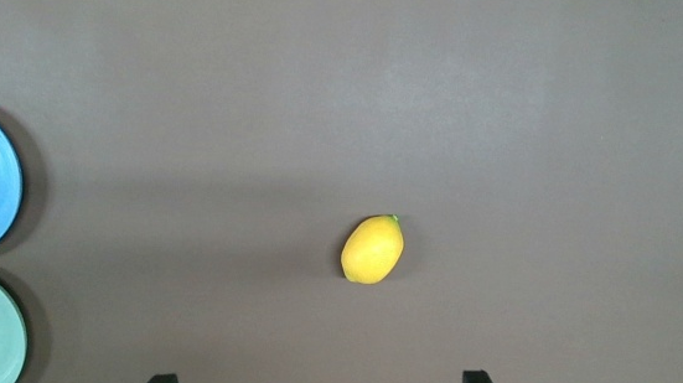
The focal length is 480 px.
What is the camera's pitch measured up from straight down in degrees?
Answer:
roughly 6 degrees
